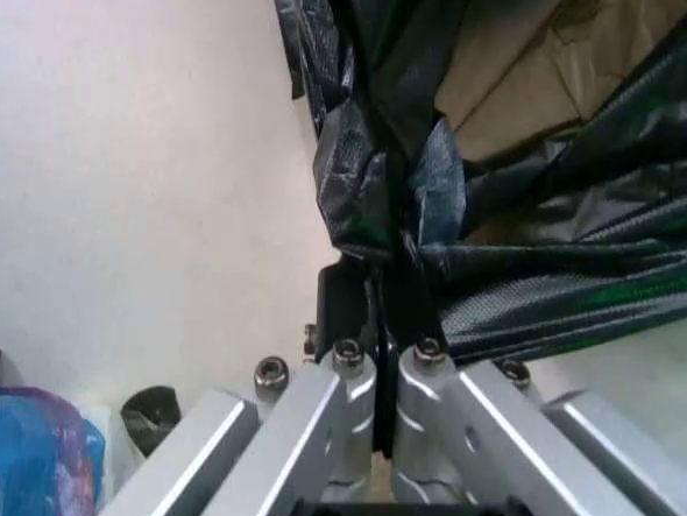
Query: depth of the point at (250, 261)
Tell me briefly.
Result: About 0.425 meters.
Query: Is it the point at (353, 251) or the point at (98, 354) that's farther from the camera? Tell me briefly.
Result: the point at (98, 354)
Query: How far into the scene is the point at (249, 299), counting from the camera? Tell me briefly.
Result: About 0.439 meters from the camera.
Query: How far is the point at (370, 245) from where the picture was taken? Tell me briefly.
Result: About 0.116 meters.
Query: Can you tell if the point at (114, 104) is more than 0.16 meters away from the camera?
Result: yes
